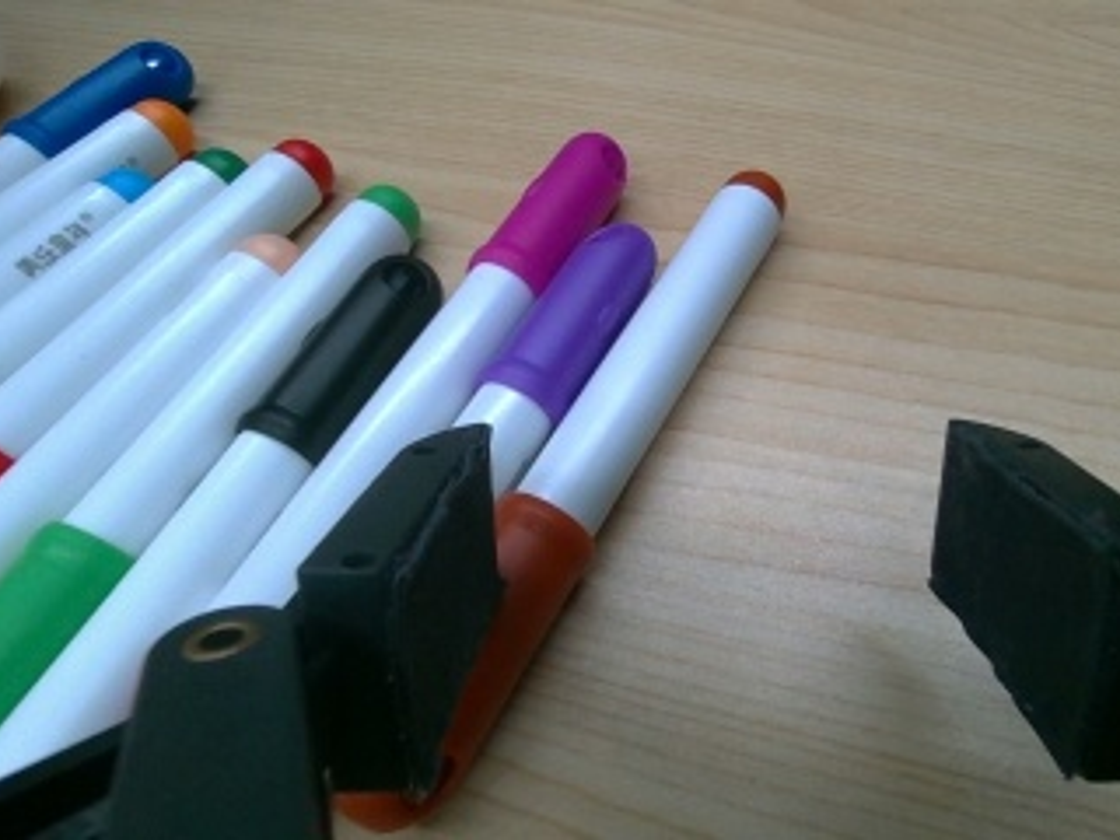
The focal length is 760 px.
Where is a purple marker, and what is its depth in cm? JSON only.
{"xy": [537, 372], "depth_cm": 13.0}
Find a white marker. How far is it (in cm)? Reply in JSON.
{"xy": [12, 334], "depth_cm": 14.4}
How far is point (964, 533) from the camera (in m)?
0.090
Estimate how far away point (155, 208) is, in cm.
16.1
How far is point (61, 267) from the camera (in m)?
0.152
